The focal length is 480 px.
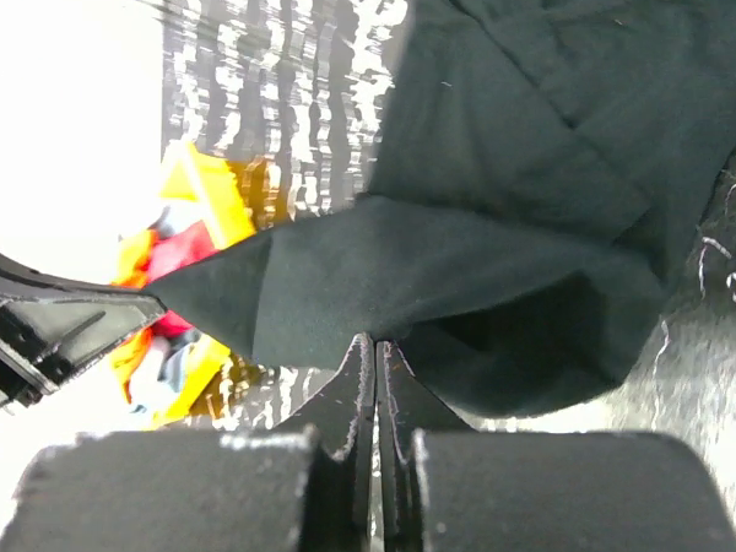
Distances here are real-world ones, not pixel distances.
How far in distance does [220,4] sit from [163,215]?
29.9cm

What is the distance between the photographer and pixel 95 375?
0.812 metres

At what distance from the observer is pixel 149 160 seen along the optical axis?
0.842 meters

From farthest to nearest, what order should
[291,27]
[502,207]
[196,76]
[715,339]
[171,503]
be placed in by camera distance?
[196,76] → [291,27] → [502,207] → [715,339] → [171,503]

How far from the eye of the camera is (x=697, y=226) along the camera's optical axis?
272 millimetres

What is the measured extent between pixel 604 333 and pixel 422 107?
23.6cm

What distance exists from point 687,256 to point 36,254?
0.839 m

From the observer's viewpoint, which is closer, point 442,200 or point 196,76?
point 442,200

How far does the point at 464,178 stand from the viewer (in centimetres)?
37.4

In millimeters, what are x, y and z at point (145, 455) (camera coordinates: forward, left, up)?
(34, 16, -13)

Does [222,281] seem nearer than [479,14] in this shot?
Yes

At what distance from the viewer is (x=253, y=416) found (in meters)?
0.613

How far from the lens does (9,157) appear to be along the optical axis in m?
0.713

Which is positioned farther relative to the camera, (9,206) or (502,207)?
(9,206)

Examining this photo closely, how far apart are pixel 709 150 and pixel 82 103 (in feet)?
2.778

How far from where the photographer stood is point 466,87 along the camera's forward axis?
1.233 ft

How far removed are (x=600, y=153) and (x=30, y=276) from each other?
1.196 feet

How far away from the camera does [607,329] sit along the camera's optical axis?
0.289m

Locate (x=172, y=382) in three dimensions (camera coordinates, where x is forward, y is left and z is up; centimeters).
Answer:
(58.1, 23.5, -12.8)

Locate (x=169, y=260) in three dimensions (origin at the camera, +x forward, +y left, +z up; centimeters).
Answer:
(61.5, 25.1, 1.9)

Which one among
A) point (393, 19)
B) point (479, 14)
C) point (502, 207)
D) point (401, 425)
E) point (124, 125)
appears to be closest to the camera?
point (401, 425)

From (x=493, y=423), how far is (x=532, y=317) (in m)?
0.115

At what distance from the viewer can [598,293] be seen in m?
0.288
